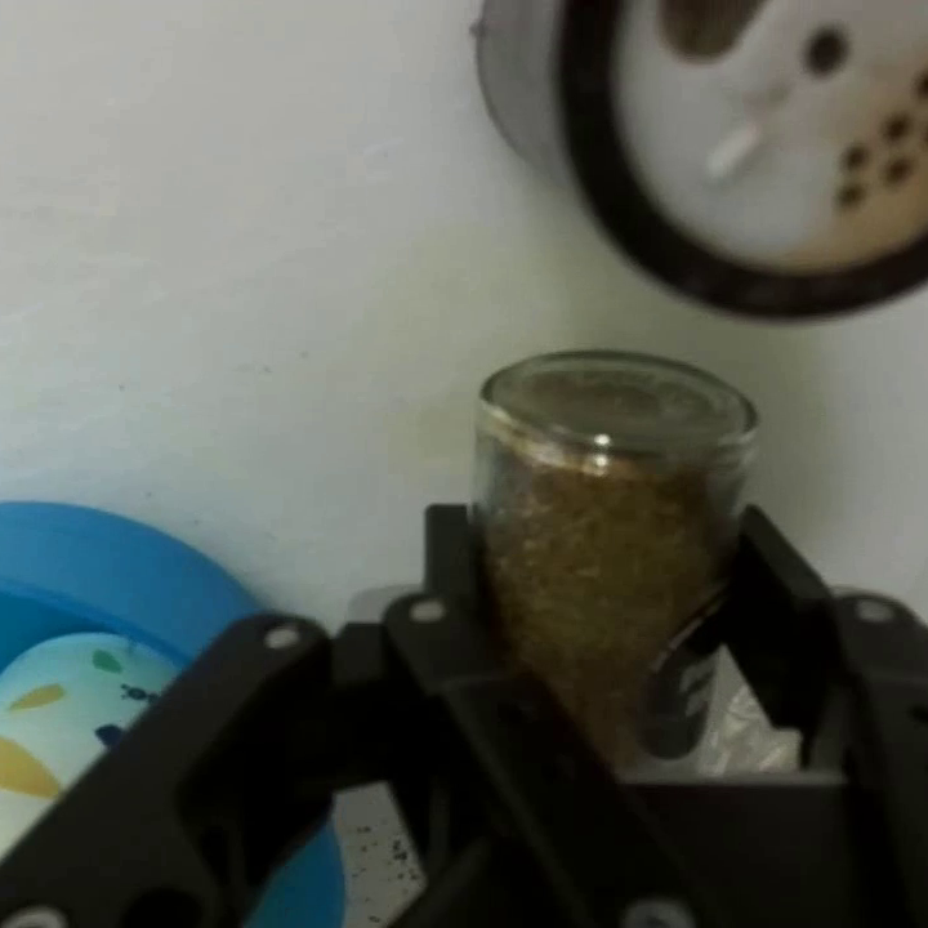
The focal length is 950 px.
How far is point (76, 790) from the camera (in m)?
0.092
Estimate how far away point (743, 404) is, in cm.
14.4
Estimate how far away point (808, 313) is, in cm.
7.2
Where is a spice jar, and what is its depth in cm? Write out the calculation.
Position in the image: (611, 429)
Edge pixels: (479, 535), (724, 579)
Apparent size = sqrt((724 - 479)^2 + (579 - 535)^2) = 249 px
Real size: about 3.7 cm
Distance from the camera = focal length * real size / apparent size = 950 * 3.7 / 249 = 14.1 cm
